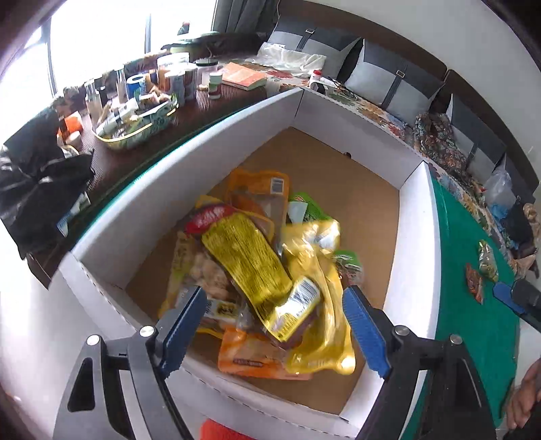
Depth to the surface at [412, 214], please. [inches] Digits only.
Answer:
11.8
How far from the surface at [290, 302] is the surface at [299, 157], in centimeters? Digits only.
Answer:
27.6
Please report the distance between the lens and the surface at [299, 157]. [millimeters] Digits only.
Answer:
362
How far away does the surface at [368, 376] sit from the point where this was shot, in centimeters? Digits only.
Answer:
18.0
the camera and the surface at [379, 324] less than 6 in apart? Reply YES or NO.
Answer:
YES
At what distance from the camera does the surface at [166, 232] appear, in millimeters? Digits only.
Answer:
224
